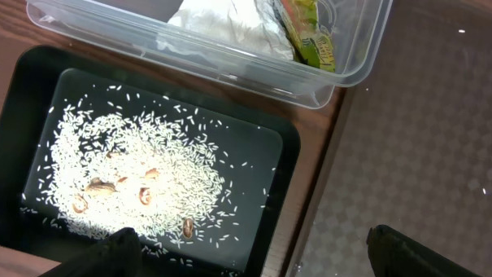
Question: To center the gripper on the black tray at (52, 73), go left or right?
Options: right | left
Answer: left

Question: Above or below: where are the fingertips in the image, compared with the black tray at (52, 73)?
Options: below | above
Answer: below

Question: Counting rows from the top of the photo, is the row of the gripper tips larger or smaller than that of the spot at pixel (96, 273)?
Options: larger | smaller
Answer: smaller

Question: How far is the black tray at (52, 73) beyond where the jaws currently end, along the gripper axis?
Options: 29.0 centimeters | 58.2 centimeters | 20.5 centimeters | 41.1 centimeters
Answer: 20.5 centimeters

